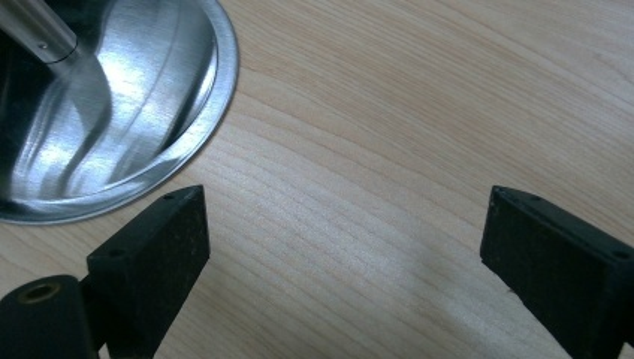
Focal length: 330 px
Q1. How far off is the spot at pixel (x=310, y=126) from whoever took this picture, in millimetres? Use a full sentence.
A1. The spot at pixel (x=310, y=126) has a depth from the camera of 144 millimetres.

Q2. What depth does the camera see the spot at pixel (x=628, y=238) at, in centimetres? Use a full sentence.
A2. The spot at pixel (x=628, y=238) lies at roughly 12 centimetres from the camera.

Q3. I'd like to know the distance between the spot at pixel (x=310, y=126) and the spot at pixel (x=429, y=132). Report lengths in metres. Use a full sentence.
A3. The distance separating the spot at pixel (x=310, y=126) and the spot at pixel (x=429, y=132) is roughly 0.05 metres.

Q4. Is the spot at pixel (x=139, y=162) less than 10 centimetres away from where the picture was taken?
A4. no

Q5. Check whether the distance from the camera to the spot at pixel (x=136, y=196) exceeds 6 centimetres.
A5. yes

